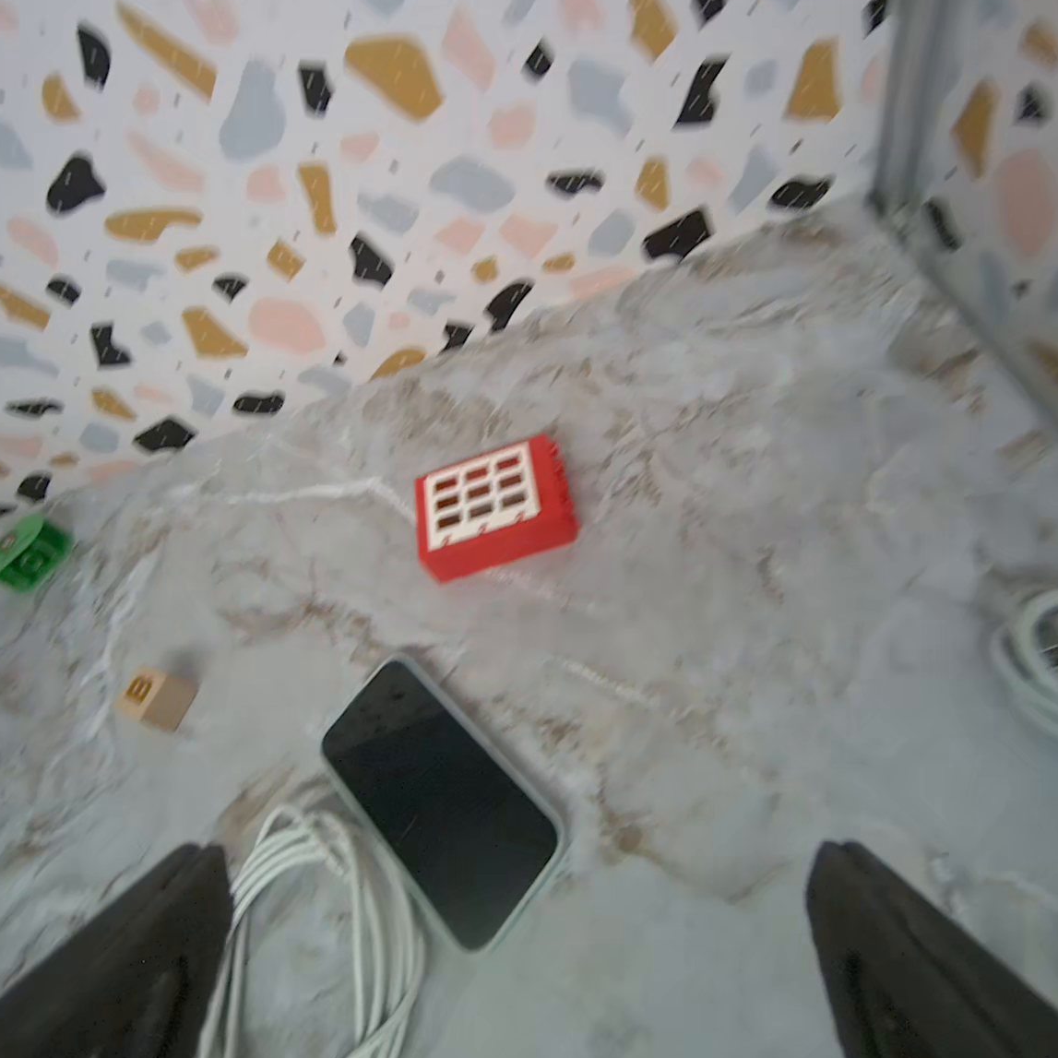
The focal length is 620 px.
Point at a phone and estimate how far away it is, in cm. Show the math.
Pixel: (440, 794)
Edge pixels: (347, 706), (527, 900)
Apparent size = √((527 − 347)² + (900 − 706)²) = 265 px
Physical size ≈ 14.7 cm
Depth = focal length × physical size / apparent size = 620 × 14.7 / 265 = 34.4 cm
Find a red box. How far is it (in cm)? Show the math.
Pixel: (495, 517)
Edge pixels: (418, 532), (566, 485)
Apparent size = √((566 − 418)² + (532 − 485)²) = 155 px
Physical size ≈ 9.9 cm
Depth = focal length × physical size / apparent size = 620 × 9.9 / 155 = 39.6 cm
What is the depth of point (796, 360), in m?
0.42
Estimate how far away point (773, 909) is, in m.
0.27
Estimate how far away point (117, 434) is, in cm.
58.0
